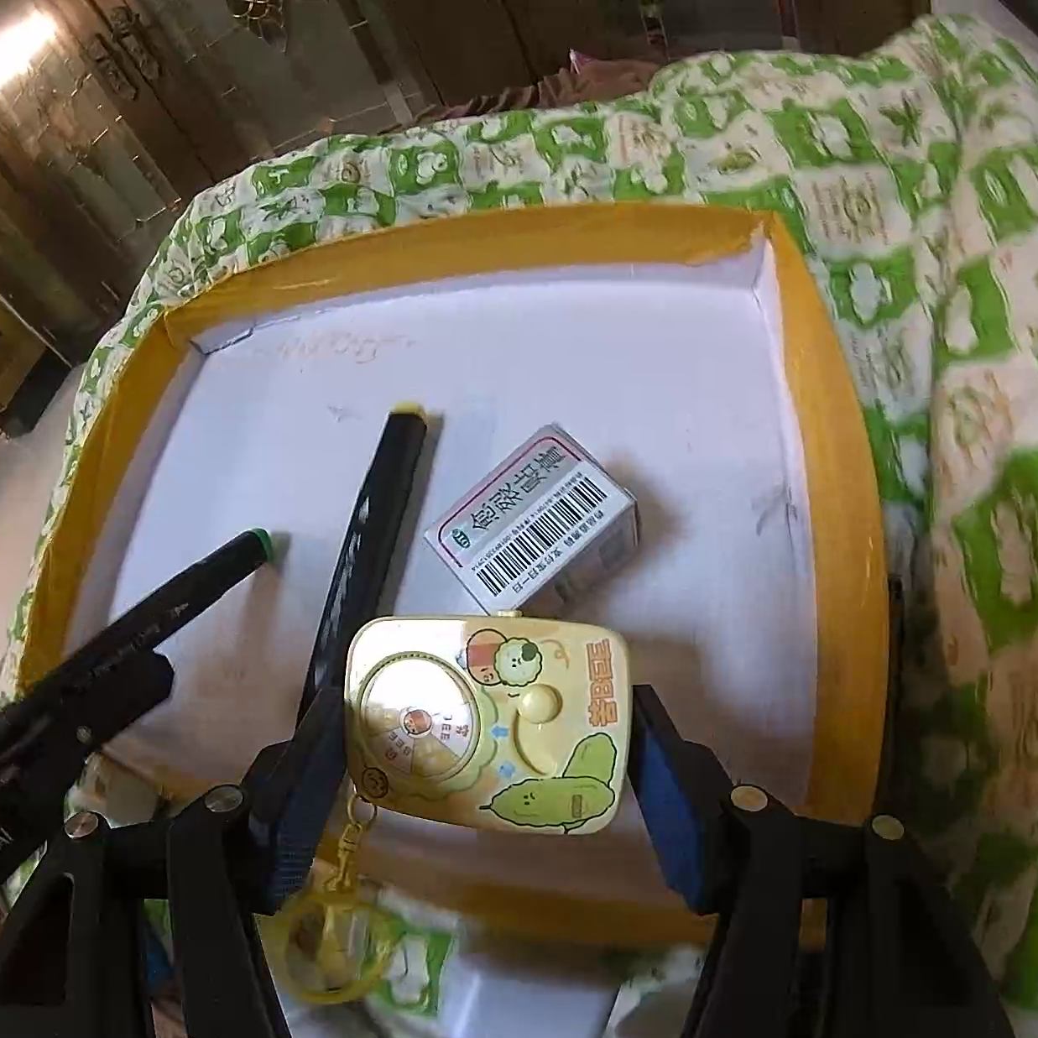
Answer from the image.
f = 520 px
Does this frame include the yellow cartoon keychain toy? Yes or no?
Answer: yes
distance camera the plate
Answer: I don't see a plate.
